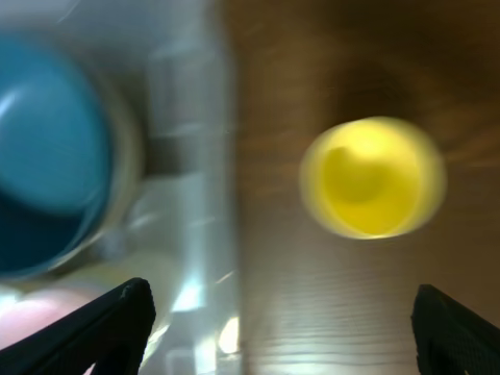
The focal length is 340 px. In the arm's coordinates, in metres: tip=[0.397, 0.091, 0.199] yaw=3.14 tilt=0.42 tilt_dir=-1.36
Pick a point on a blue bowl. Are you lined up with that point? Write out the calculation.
Blue bowl: pixel (29, 152)
Spot straight below the gripper: (301, 222)
Error right in the image ≈ -0.231 m
Error up in the image ≈ 0.060 m
Image right, in the arm's axes = (cos(yaw), sin(yaw)) = (cos(3.14), sin(3.14)) = (-1.000, 0.002)
Image up, in the arm's axes = (-sin(yaw), cos(yaw)) = (-0.002, -1.000)
Move = error right · image right + error up · image up = -0.231 · (-1.000, 0.002) + 0.060 · (-0.002, -1.000) = (0.231, -0.060) m
Target = tip + move = (0.397, 0.091) + (0.231, -0.060) = (0.628, 0.031) m
Length of the move = √(0.231² + (-0.060)²) = 0.239 m
Lined up (within 0.02 m)? 0.239 ≥ 0.02, so no
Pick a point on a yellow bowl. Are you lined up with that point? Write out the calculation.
Yellow bowl: pixel (372, 175)
Spot straight below the gripper: (301, 222)
Error right in the image ≈ 0.049 m
Error up in the image ≈ 0.041 m
Image right, in the arm's axes = (cos(yaw), sin(yaw)) = (cos(3.14), sin(3.14)) = (-1.000, 0.002)
Image up, in the arm's axes = (-sin(yaw), cos(yaw)) = (-0.002, -1.000)
Move = error right · image right + error up · image up = 0.049 · (-1.000, 0.002) + 0.041 · (-0.002, -1.000) = (-0.049, -0.041) m
Target = tip + move = (0.397, 0.091) + (-0.049, -0.041) = (0.348, 0.050) m
Length of the move = √((-0.049)² + (-0.041)²) = 0.064 m
Lined up (within 0.02 m)? 0.064 ≥ 0.02, so no
